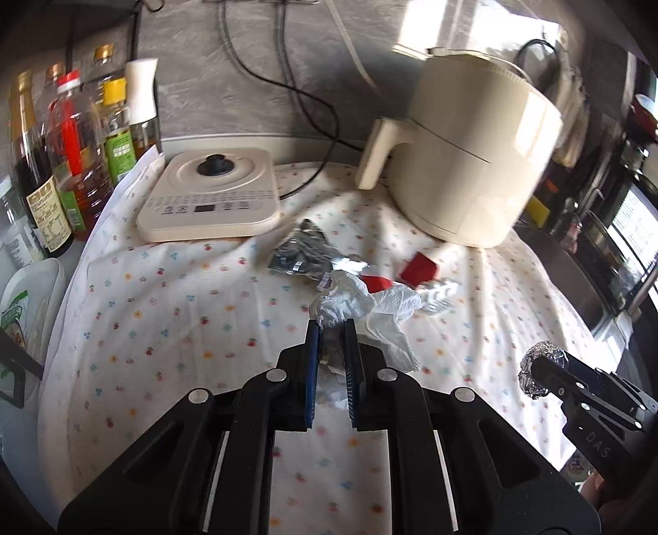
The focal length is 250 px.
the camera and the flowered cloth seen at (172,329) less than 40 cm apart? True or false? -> True
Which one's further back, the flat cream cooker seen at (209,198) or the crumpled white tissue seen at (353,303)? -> The flat cream cooker
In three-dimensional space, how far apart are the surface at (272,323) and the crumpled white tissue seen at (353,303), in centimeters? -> 10 cm
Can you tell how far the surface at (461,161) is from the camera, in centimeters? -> 25 cm
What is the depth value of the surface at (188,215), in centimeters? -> 24 cm
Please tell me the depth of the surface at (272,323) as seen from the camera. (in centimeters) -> 20 cm
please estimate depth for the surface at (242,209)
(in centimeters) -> 26 cm
